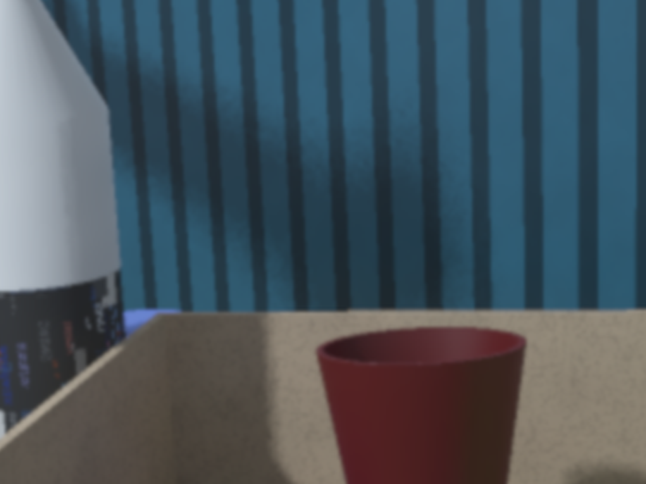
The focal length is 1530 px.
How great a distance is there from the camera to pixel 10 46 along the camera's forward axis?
71.0 centimetres

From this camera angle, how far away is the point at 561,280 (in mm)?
1150

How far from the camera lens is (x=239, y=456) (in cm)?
81.3

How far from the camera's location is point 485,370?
0.62m

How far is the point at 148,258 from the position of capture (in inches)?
56.16

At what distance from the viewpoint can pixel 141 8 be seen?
1.38 metres
